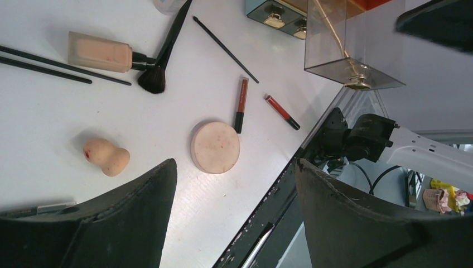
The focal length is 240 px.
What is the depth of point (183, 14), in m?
0.374
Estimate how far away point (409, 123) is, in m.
0.739
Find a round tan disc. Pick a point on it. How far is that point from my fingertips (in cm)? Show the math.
Where the fingertips would meet: pixel (235, 163), depth ≈ 14.9 cm
Round tan disc: pixel (216, 140), depth ≈ 39.7 cm
Ahead = object depth − fingertip depth = 39.7 − 14.9 = 24.8 cm
Right of the fingertips ≈ -3.4 cm
Down from the fingertips ≈ -0.8 cm
Straight-line distance = √(ahead² + right² + down²) = √(24.8² + (-3.4)² + (-0.8)²) = 25.0 cm
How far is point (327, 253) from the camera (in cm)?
9.4
